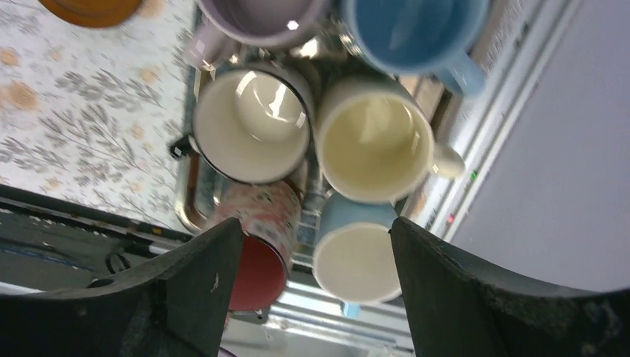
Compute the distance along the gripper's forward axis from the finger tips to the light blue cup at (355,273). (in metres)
About 0.033m.
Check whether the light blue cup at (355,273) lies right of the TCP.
Yes.
